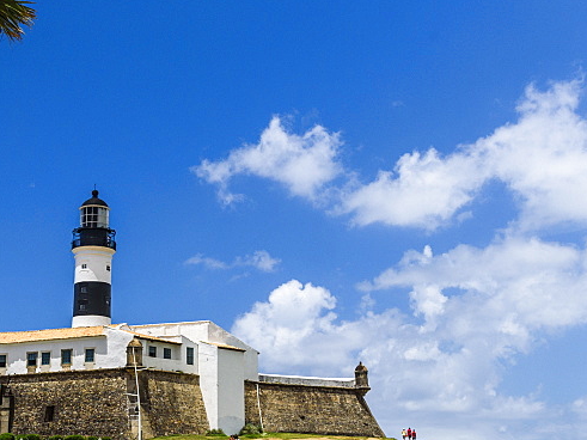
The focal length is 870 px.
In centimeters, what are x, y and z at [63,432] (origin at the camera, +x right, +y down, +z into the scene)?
(-1377, 1274, 5136)

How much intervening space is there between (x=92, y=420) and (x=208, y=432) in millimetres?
7784

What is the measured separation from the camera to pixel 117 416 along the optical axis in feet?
166

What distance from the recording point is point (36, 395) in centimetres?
5328

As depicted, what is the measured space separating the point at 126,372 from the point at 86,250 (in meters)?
11.7

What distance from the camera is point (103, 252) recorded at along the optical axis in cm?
6035

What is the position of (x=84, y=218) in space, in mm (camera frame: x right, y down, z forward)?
(-14969, -109, 61119)

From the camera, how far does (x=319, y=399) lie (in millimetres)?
61820

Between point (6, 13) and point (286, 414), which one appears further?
point (286, 414)

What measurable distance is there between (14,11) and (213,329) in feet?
146

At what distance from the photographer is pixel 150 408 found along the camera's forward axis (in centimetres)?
5157

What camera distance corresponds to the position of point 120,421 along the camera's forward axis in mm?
50401

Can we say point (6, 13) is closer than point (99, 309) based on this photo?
Yes

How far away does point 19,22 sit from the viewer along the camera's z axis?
51.5ft

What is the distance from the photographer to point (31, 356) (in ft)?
178

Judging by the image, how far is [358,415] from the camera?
6273cm

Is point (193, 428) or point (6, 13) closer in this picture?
point (6, 13)

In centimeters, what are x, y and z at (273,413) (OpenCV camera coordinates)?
(-144, 1306, 5923)

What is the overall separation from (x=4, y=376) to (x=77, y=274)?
30.3 ft

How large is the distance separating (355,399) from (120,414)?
64.0 ft

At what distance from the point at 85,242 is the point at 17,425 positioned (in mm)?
13602
